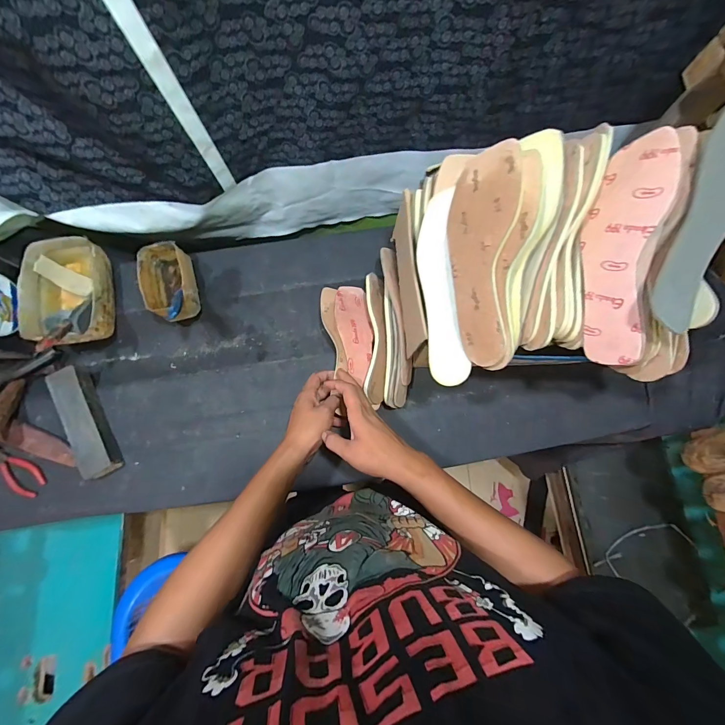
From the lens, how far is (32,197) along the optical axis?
0.670 meters

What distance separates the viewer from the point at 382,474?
1.362 ft

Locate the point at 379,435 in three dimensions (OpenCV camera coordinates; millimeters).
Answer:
(22, 93, 436)

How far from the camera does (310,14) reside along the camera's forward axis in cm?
47.6

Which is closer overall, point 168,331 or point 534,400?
point 534,400

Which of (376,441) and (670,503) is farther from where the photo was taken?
(670,503)

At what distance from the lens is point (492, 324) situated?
380 millimetres

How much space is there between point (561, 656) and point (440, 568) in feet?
0.356

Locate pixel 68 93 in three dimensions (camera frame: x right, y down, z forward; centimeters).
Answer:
(-41.3, -37.9, 47.7)

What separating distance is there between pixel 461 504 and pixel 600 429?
14.18 inches

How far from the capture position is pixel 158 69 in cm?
48.0

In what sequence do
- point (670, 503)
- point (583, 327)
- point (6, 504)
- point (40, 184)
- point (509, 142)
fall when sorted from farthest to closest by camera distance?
1. point (670, 503)
2. point (40, 184)
3. point (6, 504)
4. point (583, 327)
5. point (509, 142)

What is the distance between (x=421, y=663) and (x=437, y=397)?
0.431 metres

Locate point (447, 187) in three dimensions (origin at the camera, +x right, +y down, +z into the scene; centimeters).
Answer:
(10.5, -21.6, 41.8)

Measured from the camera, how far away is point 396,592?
10.44 inches

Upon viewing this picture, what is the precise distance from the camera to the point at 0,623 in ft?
2.602

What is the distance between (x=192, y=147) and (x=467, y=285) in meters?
0.558

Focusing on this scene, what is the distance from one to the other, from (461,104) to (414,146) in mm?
115

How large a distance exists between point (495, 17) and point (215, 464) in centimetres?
82.3

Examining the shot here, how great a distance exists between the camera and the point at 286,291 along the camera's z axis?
2.133 feet

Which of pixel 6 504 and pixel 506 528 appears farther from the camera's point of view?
pixel 6 504

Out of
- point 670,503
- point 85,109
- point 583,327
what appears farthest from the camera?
point 670,503

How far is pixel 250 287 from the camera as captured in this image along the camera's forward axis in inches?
25.30
